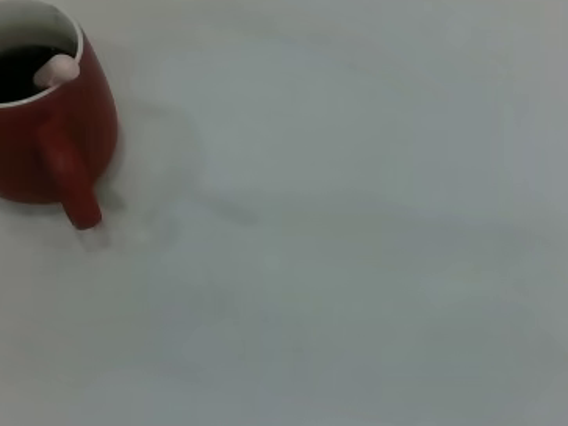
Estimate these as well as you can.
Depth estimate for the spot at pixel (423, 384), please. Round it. 0.51 m.
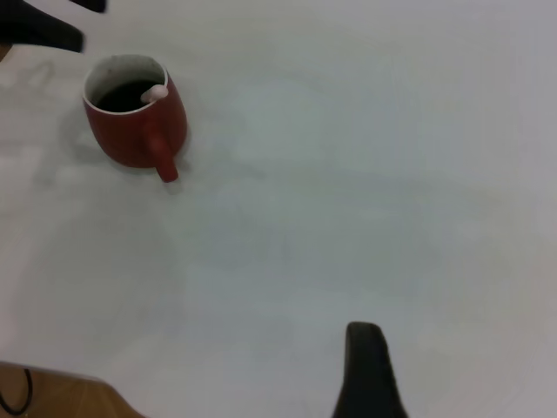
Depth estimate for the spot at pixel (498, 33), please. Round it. 0.67 m.
